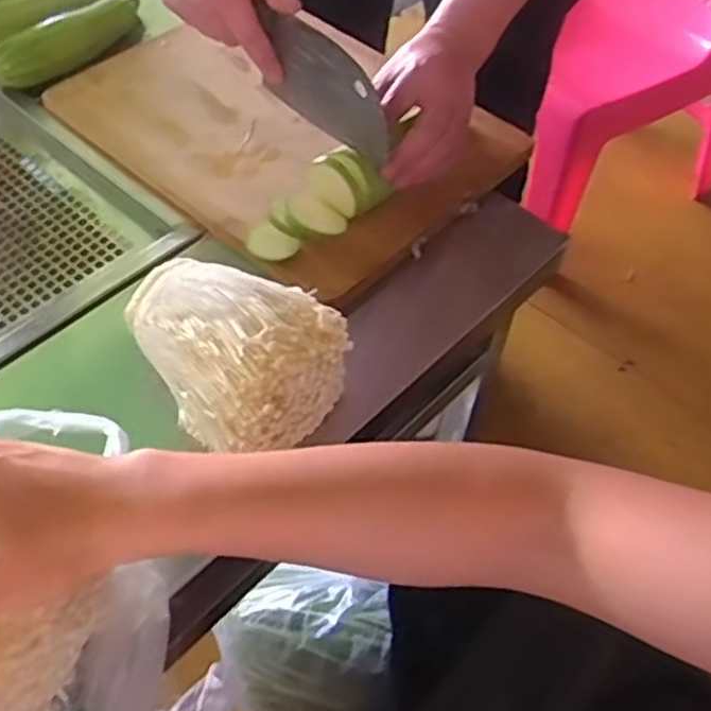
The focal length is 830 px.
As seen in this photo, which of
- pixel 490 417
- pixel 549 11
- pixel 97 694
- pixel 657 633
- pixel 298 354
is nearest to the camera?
pixel 657 633

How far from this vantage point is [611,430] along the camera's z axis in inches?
56.00

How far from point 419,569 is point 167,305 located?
0.946 feet

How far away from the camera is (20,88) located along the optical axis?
83.9cm

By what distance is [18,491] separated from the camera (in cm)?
34.5

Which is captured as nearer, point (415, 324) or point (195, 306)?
point (195, 306)

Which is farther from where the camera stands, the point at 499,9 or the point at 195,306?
the point at 499,9

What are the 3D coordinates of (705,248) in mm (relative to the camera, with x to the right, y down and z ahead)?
(703, -215, 1685)

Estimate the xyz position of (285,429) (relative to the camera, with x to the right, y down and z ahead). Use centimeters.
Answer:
(-4.9, 5.2, 58.4)

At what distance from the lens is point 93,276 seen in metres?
0.730

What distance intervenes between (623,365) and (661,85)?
48.5cm

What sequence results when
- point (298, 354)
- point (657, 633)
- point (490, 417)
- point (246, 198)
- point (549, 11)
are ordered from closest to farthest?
point (657, 633) < point (298, 354) < point (246, 198) < point (549, 11) < point (490, 417)

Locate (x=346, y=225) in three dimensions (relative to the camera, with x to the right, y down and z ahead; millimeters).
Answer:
(-8, -113, 721)

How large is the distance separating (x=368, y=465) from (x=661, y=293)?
52.62 inches

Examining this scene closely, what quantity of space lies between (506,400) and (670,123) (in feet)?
2.593

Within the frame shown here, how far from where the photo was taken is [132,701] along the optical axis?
45.6 centimetres

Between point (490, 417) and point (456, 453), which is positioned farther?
point (490, 417)

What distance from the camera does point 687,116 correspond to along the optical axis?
176.1 centimetres

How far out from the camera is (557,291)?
1517 millimetres

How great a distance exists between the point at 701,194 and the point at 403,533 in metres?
1.612

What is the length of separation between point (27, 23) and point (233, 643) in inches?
28.80

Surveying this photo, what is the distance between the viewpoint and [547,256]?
780 mm

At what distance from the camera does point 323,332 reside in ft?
1.988
